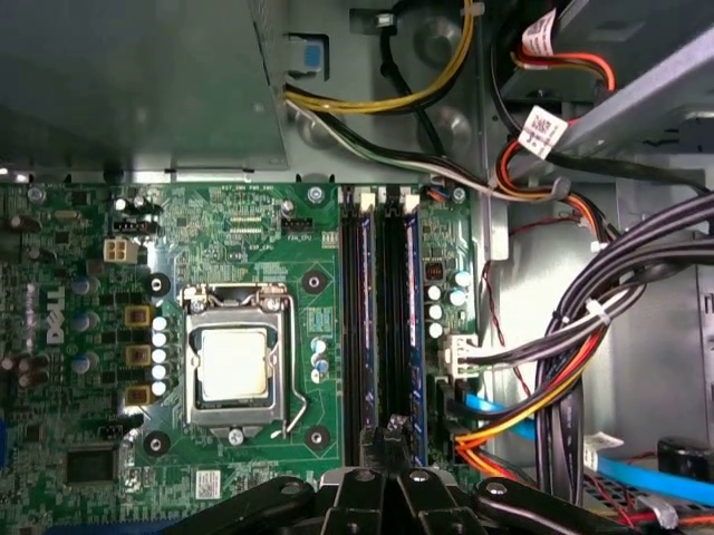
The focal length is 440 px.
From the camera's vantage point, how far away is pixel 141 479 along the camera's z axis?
0.669ft

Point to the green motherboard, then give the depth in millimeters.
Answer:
(280, 246), 217 millimeters

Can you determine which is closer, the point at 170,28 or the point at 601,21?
the point at 170,28

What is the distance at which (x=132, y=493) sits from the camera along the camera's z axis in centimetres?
20.3

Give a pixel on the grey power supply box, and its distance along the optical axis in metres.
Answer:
[135,78], 0.132 metres

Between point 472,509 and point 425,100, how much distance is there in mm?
166

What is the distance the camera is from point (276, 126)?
0.564ft

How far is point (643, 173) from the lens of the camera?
6.50 inches

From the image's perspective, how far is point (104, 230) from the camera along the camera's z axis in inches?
8.27

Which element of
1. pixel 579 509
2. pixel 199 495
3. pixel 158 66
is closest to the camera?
pixel 579 509

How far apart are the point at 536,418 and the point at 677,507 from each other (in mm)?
69

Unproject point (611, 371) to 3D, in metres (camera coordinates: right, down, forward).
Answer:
(0.144, 0.056, 0.248)

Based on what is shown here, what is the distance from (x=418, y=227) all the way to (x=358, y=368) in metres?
0.073

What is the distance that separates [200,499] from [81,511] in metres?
0.053

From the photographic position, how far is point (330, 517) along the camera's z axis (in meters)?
0.088

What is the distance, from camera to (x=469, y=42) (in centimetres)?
18.7

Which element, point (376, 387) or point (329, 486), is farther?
point (376, 387)

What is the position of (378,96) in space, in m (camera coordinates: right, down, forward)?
(0.012, -0.095, 0.237)

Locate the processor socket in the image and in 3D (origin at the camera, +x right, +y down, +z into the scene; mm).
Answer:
(235, 361), at (-57, 42, 206)

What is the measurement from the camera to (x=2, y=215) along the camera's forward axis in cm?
20.5
